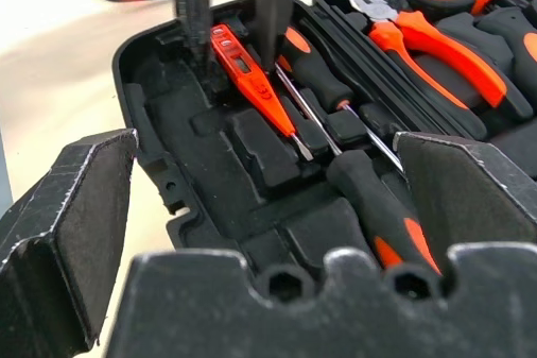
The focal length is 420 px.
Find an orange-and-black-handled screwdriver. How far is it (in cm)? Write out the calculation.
Location: (242, 69)
Edges: (249, 102), (272, 86)
Apparent size = √((272 − 249)² + (102 − 86)²) = 28 px
Physical size ≈ 1.6 cm
Depth = focal length × physical size / apparent size = 420 × 1.6 / 28 = 24.0 cm
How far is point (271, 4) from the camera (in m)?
0.250
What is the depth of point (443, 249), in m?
0.083
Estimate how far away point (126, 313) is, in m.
0.045
